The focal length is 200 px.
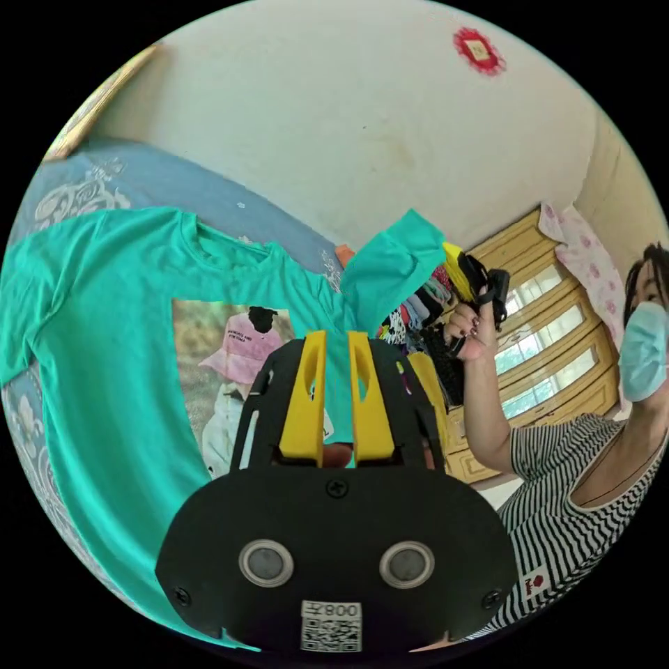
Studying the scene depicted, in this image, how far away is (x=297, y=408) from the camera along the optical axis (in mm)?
76

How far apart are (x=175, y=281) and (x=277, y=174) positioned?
2.065ft

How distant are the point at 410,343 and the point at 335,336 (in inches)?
30.88

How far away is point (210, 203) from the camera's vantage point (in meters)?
0.39

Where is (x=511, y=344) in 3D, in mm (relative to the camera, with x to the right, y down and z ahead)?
(1554, 37, 1338)

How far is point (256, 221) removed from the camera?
0.53 meters

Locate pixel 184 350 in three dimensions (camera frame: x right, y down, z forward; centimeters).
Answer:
(-21.1, 1.4, 22.2)

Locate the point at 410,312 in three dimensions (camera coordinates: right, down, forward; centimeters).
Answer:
(48.1, -18.4, 123.4)

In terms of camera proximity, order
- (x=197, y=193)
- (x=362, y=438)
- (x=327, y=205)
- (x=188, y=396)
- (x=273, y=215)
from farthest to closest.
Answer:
1. (x=327, y=205)
2. (x=273, y=215)
3. (x=197, y=193)
4. (x=188, y=396)
5. (x=362, y=438)

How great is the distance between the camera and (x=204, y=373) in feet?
0.77

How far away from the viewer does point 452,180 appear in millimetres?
798

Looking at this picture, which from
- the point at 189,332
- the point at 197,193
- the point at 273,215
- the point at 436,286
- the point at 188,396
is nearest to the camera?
the point at 188,396

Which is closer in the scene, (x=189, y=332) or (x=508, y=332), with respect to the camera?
(x=189, y=332)

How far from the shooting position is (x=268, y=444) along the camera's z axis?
63 millimetres

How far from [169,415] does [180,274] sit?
0.760ft

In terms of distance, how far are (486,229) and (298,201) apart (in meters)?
1.76

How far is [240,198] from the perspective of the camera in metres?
0.51

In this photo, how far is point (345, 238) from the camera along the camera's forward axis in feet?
3.41

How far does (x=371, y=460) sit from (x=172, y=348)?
27.7 cm

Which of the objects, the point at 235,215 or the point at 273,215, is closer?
the point at 235,215

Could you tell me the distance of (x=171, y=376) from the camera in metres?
0.19

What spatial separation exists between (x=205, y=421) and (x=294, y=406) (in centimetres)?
21.1

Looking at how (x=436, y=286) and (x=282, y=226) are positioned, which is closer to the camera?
(x=282, y=226)
